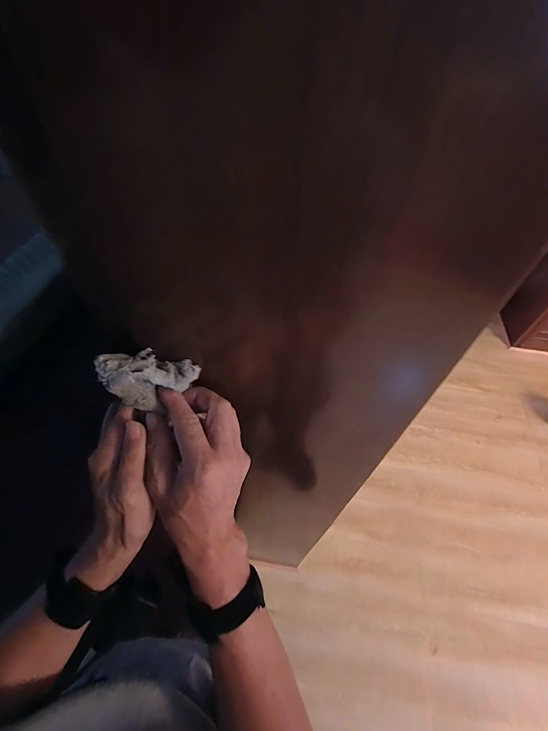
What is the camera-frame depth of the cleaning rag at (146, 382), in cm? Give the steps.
Edges: (95, 359), (191, 386)
True size across the line of sight ~ 8.8 cm
Size in pixels = sqrt((191 - 95)**2 + (386 - 359)**2) = 100 px
Focal length ~ 330 px
Distance = focal length * true size / size in pixels = 330 * 8.8 / 100 = 29.0 cm
